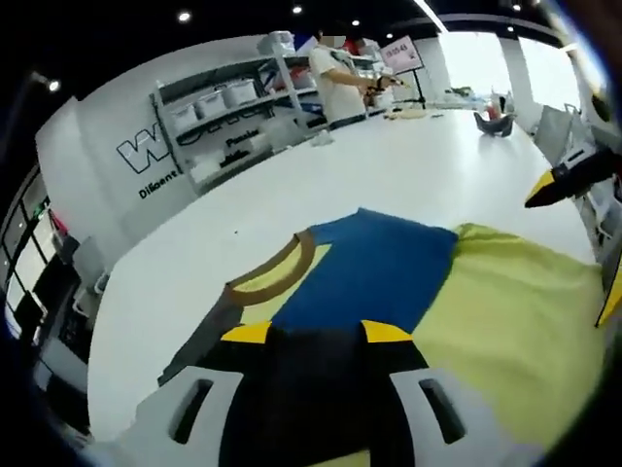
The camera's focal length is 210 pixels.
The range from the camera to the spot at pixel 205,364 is 6 centimetres.
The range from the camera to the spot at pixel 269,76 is 235 centimetres.
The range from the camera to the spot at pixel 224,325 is 19 centimetres.
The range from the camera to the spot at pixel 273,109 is 258 centimetres.
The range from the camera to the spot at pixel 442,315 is 14 centimetres.
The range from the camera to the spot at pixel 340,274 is 21 centimetres.
